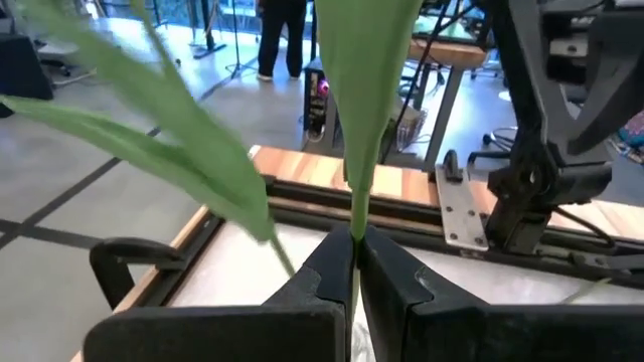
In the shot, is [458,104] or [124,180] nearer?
[124,180]

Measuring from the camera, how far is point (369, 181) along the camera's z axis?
9.5 centimetres

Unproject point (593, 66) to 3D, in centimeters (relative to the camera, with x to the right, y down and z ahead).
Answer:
(15.4, -6.8, 18.5)

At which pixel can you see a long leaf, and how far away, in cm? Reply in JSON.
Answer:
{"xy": [363, 81], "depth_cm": 8.1}

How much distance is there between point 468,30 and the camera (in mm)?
1588

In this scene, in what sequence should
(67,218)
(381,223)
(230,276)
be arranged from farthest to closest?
(67,218), (381,223), (230,276)

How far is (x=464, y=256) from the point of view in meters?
0.396

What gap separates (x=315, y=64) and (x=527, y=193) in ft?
6.943

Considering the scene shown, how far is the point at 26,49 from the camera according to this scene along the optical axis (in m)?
2.509

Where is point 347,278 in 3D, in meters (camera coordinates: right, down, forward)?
(0.005, 0.020, 0.069)

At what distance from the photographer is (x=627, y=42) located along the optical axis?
0.551ft

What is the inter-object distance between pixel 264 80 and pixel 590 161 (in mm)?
3390

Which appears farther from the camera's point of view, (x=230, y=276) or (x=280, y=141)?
(x=280, y=141)

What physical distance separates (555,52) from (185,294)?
0.379m

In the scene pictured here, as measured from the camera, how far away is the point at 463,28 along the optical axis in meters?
1.613

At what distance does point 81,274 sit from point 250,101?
2.005 meters

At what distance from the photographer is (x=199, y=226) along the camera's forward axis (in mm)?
388

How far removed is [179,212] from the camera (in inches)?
66.16
